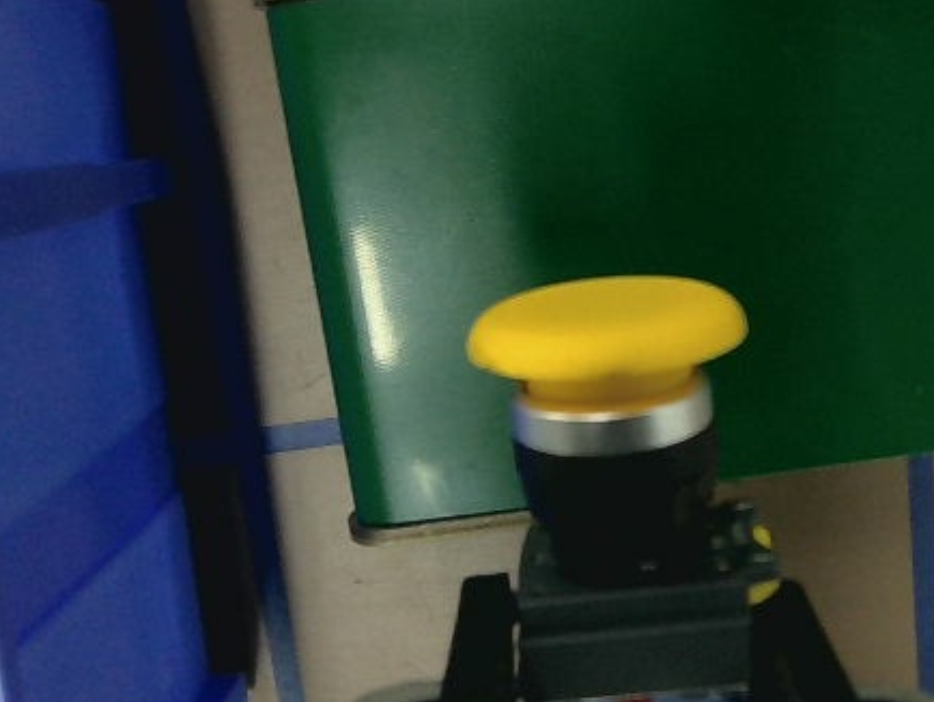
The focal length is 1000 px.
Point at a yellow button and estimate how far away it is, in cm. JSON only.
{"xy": [603, 339], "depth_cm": 14.2}
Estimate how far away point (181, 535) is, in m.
0.351
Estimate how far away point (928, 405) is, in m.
0.278
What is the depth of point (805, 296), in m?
0.273
